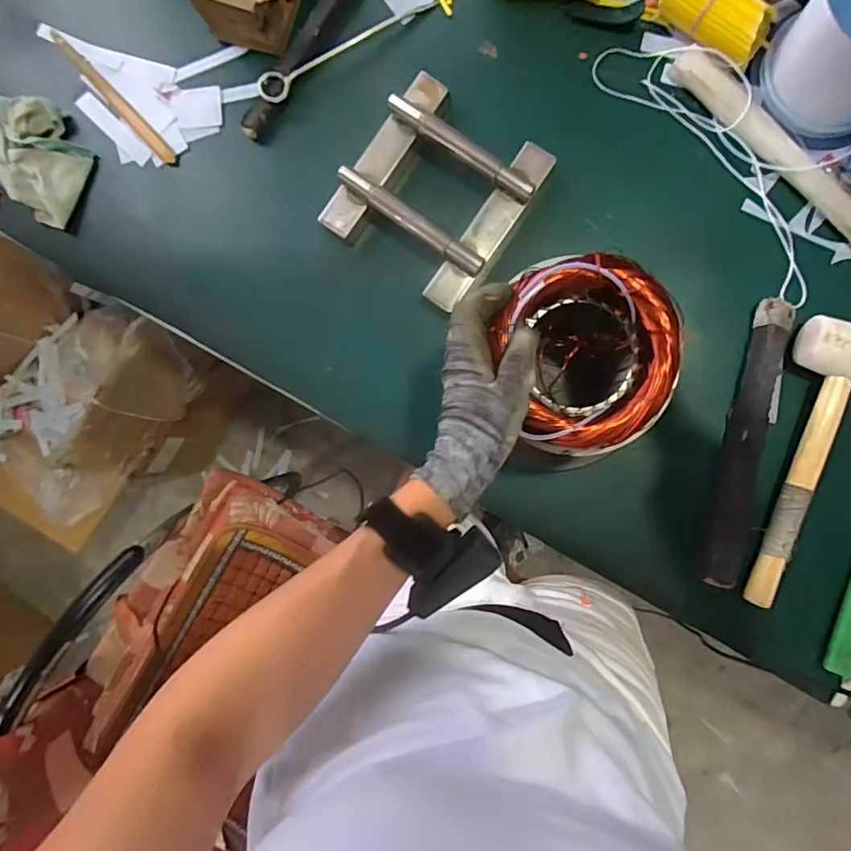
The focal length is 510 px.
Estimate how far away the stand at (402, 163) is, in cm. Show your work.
Edge pixels: (533, 142), (429, 303)
True size ≈ 20.4 cm
Size in the image = sqrt((533 - 429)^2 + (303 - 142)^2) = 192 px
Depth = focal length * true size / size in the image = 510 * 20.4 / 192 = 54.2 cm
